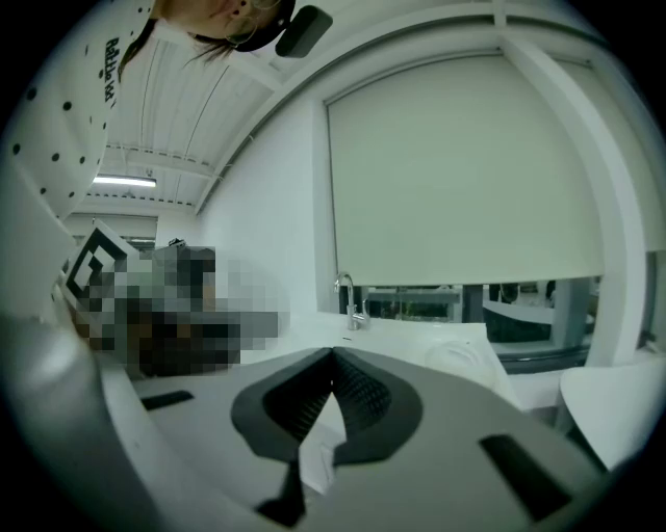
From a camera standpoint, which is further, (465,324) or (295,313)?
(295,313)

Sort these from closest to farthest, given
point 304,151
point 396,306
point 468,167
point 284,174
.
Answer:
point 468,167 → point 304,151 → point 284,174 → point 396,306

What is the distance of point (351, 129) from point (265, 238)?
1025 mm

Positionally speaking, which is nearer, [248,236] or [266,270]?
[266,270]

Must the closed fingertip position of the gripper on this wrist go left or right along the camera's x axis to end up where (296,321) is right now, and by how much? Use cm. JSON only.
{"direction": "left", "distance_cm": 20.9}

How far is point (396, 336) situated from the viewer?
546 millimetres

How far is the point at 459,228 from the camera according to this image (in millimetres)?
598

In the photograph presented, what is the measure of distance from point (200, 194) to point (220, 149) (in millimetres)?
1439

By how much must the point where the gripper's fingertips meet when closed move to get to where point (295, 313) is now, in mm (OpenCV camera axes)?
(-242, 225, 837)

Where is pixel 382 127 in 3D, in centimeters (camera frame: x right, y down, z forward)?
(29.7, -89.3, 77.1)

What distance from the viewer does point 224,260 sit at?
1.749 meters

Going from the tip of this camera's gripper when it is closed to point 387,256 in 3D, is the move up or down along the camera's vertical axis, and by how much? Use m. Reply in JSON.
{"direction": "up", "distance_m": 0.120}

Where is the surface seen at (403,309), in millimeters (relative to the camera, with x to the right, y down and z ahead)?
(581, 345, 1261)

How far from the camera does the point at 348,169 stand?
92.5cm

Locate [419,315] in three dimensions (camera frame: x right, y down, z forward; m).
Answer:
(0.690, 0.380, 1.166)

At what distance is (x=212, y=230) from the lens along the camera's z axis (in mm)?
2146

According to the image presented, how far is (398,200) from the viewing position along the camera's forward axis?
0.758 metres

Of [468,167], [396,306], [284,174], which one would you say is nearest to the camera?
[468,167]

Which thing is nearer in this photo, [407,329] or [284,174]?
[407,329]

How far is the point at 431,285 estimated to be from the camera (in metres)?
0.682

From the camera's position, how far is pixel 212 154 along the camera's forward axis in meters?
1.630

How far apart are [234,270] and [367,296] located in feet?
4.615

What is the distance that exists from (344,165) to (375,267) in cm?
70.4

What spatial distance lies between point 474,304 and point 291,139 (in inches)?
62.23

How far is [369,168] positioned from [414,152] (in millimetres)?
273

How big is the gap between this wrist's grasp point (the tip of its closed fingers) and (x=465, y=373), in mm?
342

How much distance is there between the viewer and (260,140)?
1308mm
